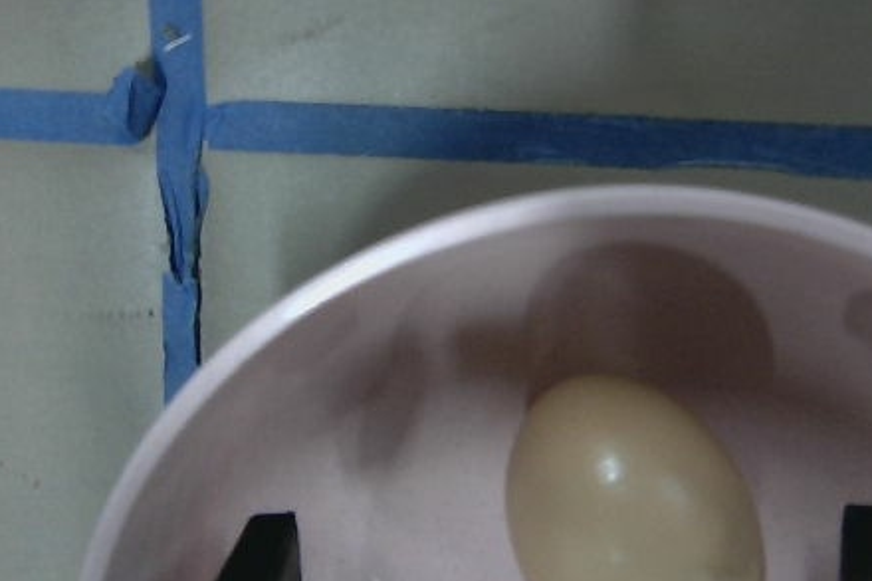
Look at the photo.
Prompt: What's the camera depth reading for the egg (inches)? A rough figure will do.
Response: Approximately 6 in.

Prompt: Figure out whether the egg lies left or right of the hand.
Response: Going by the photo, right.

